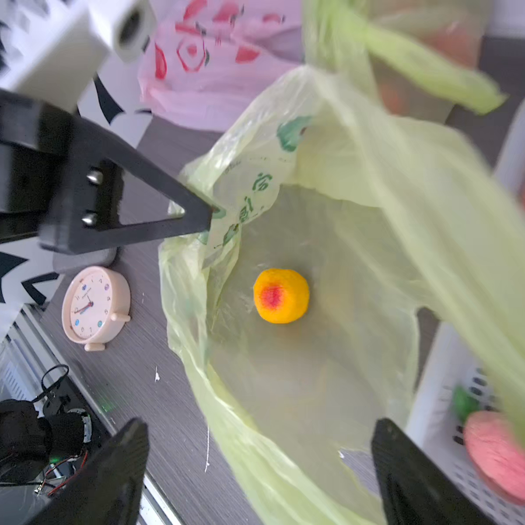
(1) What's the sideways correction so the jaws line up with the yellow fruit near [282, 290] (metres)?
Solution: 0.014 metres to the right
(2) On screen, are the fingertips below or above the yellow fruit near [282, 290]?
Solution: below
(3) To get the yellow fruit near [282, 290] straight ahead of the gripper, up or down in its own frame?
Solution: down
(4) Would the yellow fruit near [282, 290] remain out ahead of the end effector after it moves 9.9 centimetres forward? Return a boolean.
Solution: true
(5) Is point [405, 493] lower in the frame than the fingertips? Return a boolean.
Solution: true
